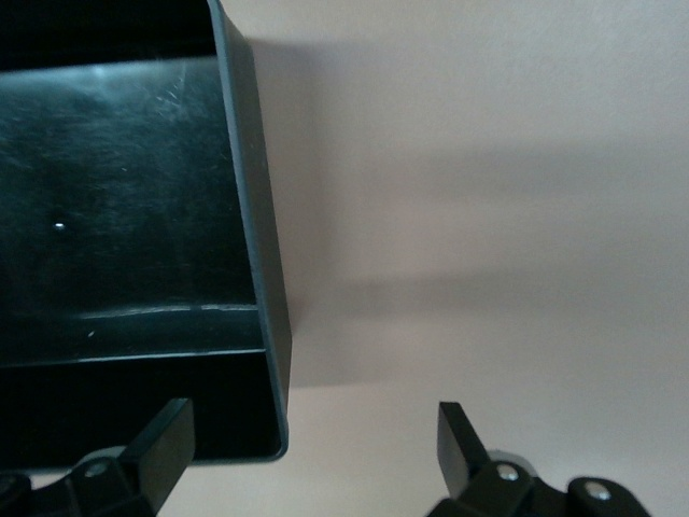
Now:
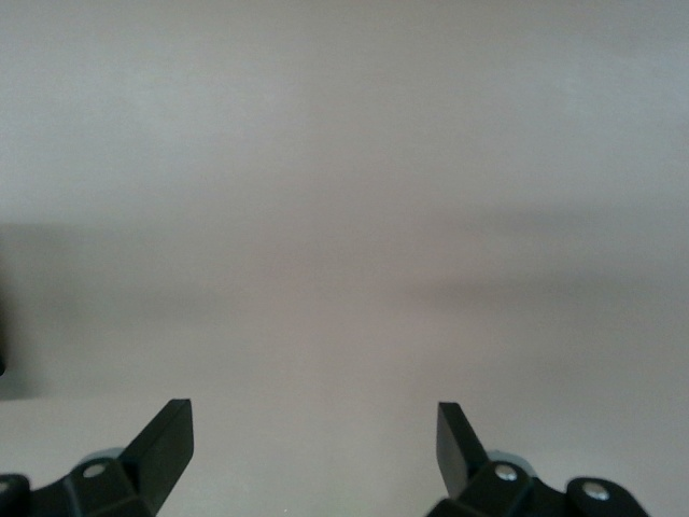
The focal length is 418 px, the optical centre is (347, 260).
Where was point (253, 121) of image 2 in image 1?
out of view
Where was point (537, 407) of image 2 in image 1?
[534, 446]
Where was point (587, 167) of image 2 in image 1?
[645, 34]
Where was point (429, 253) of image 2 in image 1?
[349, 210]
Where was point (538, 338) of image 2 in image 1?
[539, 346]
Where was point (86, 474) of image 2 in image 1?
on the gripper
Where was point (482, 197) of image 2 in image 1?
[444, 101]
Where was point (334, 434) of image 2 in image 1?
[224, 492]
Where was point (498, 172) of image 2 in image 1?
[474, 49]
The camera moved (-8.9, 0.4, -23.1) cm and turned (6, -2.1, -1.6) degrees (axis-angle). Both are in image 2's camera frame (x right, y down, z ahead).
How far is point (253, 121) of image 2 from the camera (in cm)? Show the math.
Same point in image 1: out of view, so can't triangulate
Depth ≈ 48.8 cm
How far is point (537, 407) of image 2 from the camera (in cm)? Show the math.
Same point in image 1: (534, 446)
Lens distortion: small
Corrected for the turn = (534, 446) rotated by (-6, 2.1, 1.6) degrees = (558, 511)
Shift in y = 511 - 407 = 104 px
Pixels from centre = 511 - 260 = 251 px
Depth = (focal length × move down - pixels from centre × move ahead) / shift = (418 × 0.4 - 251 × (-23.1)) / 104 = (167.2 - (-5798.1)) / 104 = 5965.3 / 104 = 57.4 cm
